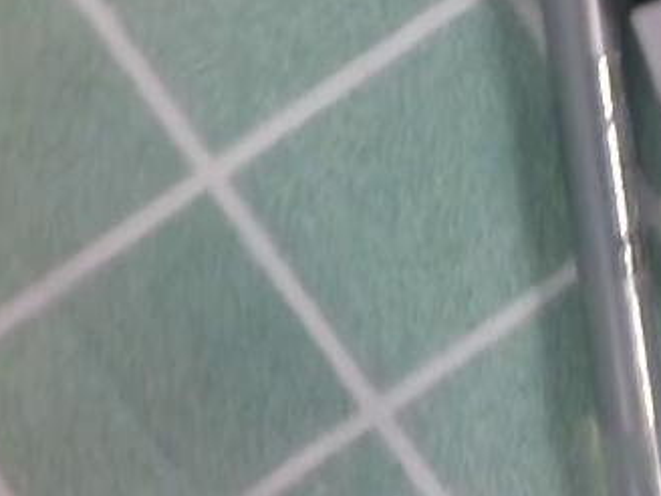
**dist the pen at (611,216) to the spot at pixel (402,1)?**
39mm

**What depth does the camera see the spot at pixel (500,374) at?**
164mm

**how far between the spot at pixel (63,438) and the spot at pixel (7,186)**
34mm

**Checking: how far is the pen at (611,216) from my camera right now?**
157mm

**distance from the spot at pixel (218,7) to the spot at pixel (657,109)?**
59mm

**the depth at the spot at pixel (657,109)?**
159mm

